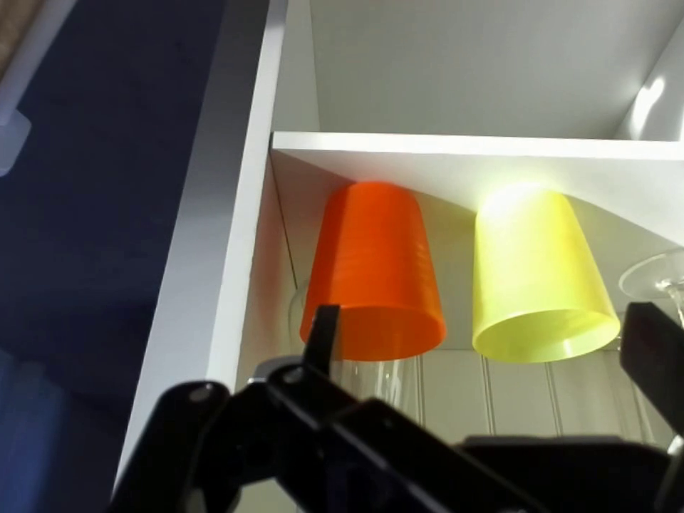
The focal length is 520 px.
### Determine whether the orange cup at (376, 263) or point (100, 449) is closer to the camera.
For the orange cup at (376, 263) versus point (100, 449), closer to the camera is the orange cup at (376, 263).

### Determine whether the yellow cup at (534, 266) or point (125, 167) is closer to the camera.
For the yellow cup at (534, 266) versus point (125, 167), closer to the camera is the yellow cup at (534, 266).

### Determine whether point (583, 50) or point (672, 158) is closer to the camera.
For point (583, 50) versus point (672, 158), closer to the camera is point (672, 158).

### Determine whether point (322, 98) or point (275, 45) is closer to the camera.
For point (322, 98) versus point (275, 45), closer to the camera is point (275, 45).

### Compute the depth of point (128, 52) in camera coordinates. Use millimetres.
Looking through the camera, point (128, 52) is about 1541 mm away.

